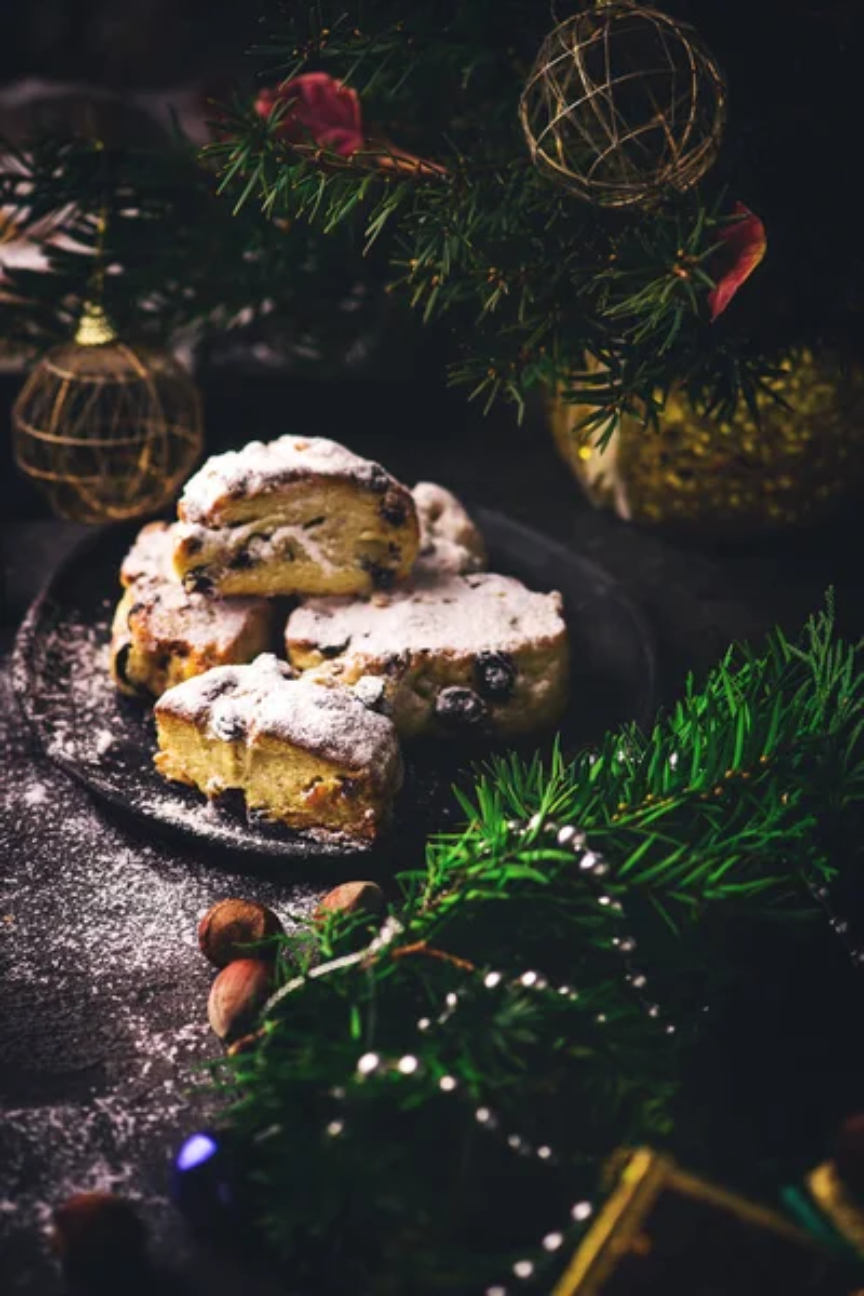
Operator: What would you say the width of the nut shell at (x=238, y=932) is? Round it.
Robot: 0.02 metres
Operator: will need to grip the hazelnut at (x=98, y=1236), how wide is it
Round it.
Robot: 0.02 metres
Operator: longest dimension the dark round plate
Round it.
Robot: 0.19 metres
Operator: Distance from camera: which is greater, the nut shell at (x=238, y=932) or the hazelnut at (x=98, y=1236)?
Robot: the nut shell
Operator: i wonder if the hanging gold ornament at (x=106, y=426) is wider than 0.14 metres
Yes or no?
Robot: no
Operator: Hey, which is nearer the camera, the dark round plate or the hanging gold ornament at (x=106, y=426)?
Robot: the dark round plate
